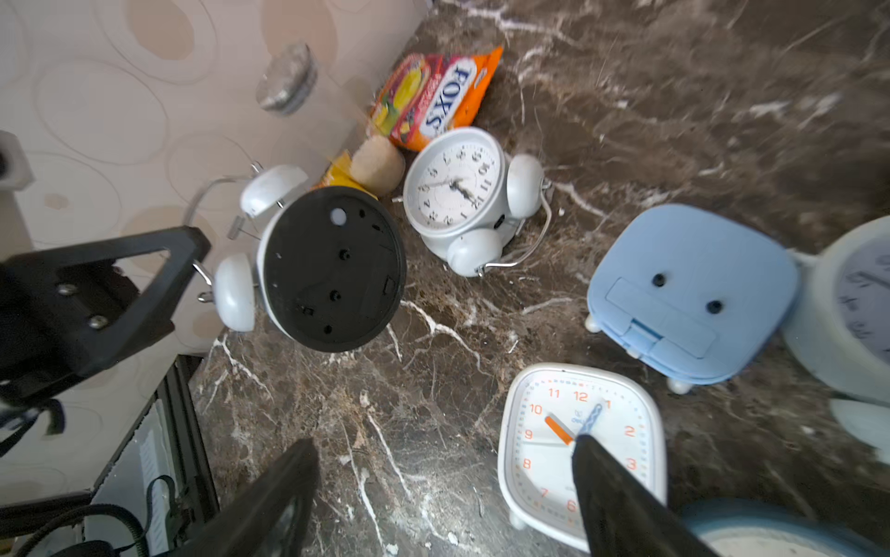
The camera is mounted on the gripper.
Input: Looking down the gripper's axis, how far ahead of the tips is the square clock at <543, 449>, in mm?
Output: roughly 71 millimetres
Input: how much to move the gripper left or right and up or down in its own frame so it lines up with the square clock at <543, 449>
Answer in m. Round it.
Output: right: 0.06 metres; down: 0.09 metres
